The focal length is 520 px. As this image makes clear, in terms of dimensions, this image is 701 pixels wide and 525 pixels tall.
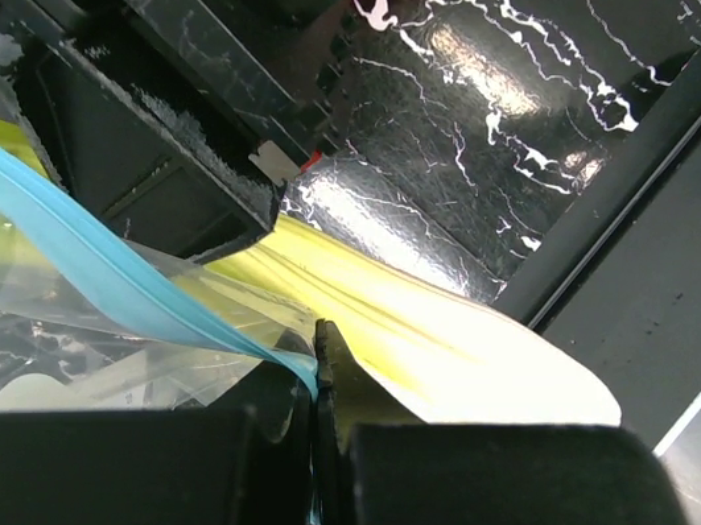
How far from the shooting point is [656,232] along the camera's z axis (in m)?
0.364

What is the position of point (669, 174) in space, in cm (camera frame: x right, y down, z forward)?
(22.0, -6.1, 36.4)

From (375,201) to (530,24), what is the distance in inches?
6.12

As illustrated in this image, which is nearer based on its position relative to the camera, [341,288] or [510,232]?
[341,288]

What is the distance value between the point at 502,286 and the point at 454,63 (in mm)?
150

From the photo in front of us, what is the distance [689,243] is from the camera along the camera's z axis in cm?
36.7

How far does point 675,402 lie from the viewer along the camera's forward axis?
0.372 metres

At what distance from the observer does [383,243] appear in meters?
0.339

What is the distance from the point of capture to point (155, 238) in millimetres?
135

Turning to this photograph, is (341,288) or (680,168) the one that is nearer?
(341,288)

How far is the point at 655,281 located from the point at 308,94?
34.8 cm

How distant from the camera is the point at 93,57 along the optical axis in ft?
0.298

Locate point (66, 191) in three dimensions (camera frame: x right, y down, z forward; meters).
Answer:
(-0.074, -0.018, 0.130)

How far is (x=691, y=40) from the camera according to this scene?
14.20 inches

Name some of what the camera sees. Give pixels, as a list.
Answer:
- pale stalk (466,364)
- zipper (71,244)

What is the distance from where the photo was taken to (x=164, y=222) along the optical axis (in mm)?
131

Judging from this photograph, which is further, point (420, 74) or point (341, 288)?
point (420, 74)

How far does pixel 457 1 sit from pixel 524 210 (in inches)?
5.62
